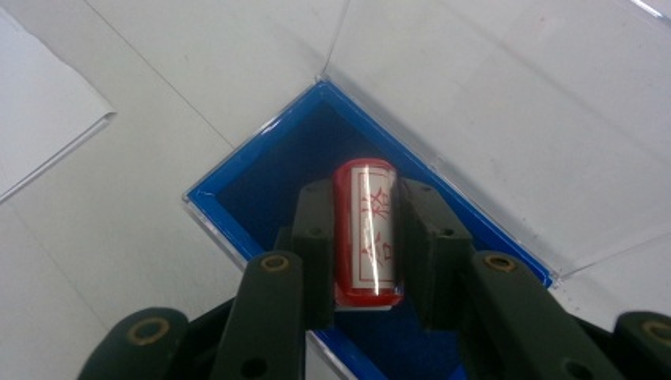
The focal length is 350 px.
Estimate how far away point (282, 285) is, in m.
0.06
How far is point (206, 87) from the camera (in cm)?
17.9
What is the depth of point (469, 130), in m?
0.18
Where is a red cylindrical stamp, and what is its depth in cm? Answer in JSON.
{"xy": [364, 178], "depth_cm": 9.4}
